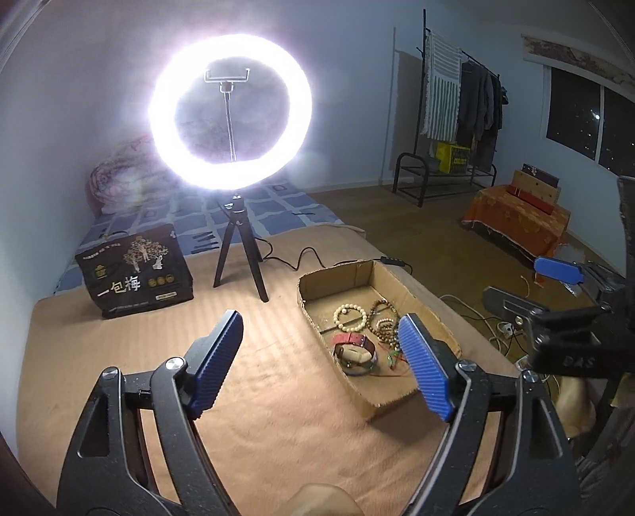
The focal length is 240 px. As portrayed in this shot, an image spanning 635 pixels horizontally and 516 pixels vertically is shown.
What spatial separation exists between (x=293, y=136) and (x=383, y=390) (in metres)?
0.412

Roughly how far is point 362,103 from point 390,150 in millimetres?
542

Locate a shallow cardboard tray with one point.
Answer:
[313,286]

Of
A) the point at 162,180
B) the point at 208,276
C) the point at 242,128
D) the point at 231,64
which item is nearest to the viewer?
the point at 231,64

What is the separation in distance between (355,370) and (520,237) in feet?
4.895

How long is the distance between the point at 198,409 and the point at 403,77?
8.076ft

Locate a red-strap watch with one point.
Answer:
(353, 349)

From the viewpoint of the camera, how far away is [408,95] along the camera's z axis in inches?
72.19

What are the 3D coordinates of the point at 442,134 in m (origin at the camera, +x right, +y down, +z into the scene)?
(1.057, -0.985, 1.717)

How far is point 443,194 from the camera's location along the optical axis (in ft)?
6.892

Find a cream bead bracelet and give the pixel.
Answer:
(349, 317)

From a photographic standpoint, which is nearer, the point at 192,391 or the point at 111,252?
the point at 192,391

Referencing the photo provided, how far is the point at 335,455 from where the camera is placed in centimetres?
22.2

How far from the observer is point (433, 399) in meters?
0.069

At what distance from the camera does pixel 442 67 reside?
1.369 m

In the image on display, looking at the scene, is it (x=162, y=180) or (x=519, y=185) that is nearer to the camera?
(x=162, y=180)

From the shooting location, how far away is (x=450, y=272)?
108.5 cm

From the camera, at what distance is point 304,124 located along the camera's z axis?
0.362 meters

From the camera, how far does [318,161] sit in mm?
1853

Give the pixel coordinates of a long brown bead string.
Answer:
(383, 322)

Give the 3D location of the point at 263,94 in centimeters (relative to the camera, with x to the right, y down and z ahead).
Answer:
(-8.3, -23.9, 31.4)
